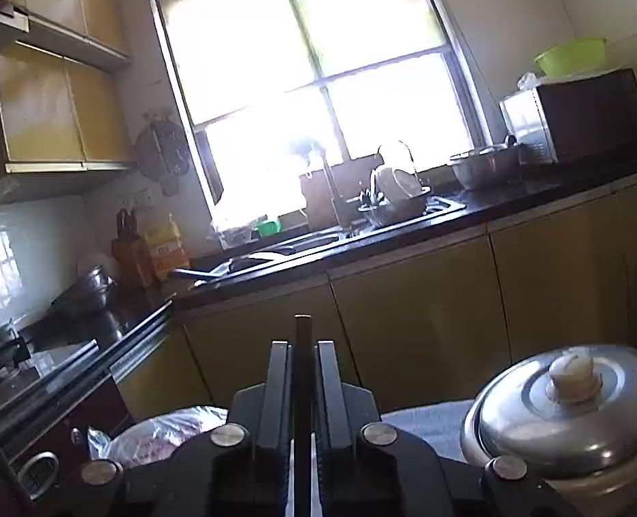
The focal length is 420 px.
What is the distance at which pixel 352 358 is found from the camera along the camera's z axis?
3.574 feet

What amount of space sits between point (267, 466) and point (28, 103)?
4.347 feet

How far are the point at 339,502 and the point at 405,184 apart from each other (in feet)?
4.093

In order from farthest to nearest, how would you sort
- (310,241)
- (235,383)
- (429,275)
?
(310,241)
(235,383)
(429,275)

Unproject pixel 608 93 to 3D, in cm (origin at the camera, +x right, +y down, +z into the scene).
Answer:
(96.0, -52.3, 104.7)

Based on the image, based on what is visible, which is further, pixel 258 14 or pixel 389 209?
pixel 258 14

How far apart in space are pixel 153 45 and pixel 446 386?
1.689 meters

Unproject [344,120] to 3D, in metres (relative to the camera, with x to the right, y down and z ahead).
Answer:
(0.108, -0.547, 1.601)

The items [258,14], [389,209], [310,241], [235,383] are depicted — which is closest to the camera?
[235,383]

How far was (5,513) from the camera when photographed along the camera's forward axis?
37.0 centimetres

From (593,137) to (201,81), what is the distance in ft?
4.932

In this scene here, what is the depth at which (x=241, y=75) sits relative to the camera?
5.165ft

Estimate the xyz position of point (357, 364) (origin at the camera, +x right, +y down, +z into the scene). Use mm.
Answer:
(106, 285, 1092)

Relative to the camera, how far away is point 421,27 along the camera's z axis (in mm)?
1497

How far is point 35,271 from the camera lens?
123.8 centimetres

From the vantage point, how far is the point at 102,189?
161.0 cm

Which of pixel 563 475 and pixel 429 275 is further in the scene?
pixel 429 275

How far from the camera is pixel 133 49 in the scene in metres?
1.507

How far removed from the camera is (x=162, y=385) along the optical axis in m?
0.918

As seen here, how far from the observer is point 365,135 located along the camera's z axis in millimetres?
1612

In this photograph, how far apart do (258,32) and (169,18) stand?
0.427 m

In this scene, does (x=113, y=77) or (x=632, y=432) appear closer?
(x=632, y=432)

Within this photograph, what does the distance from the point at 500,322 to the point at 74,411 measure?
1.011 m
